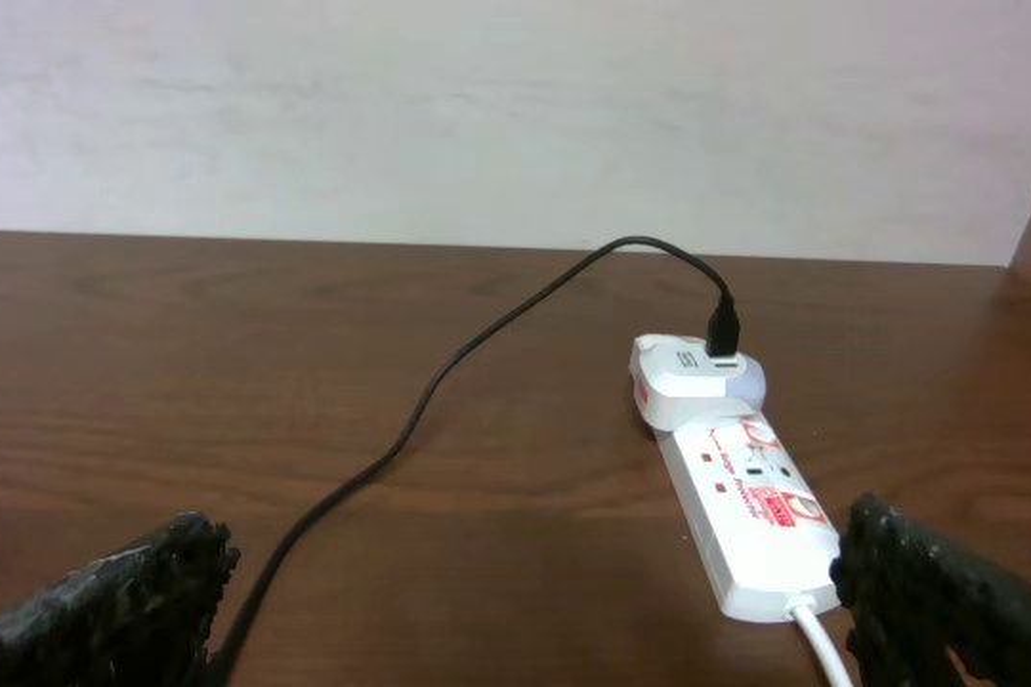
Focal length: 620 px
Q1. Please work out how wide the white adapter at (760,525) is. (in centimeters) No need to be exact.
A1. 6 centimeters

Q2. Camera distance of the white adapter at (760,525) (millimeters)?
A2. 290 millimeters

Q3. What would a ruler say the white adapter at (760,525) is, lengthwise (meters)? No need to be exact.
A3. 0.15 meters

